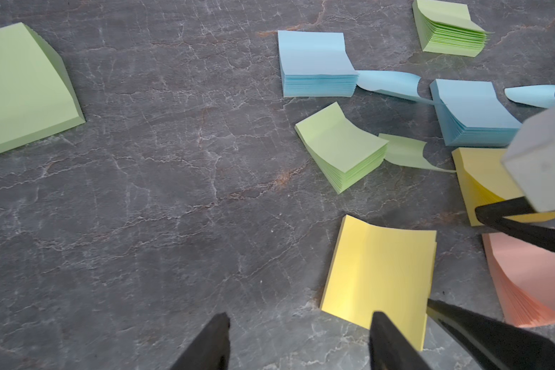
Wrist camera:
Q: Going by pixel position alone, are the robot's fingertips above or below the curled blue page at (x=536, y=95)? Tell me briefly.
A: The robot's fingertips appear below the curled blue page at (x=536, y=95) in the picture.
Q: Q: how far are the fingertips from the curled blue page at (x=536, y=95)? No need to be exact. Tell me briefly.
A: About 399 mm from the curled blue page at (x=536, y=95).
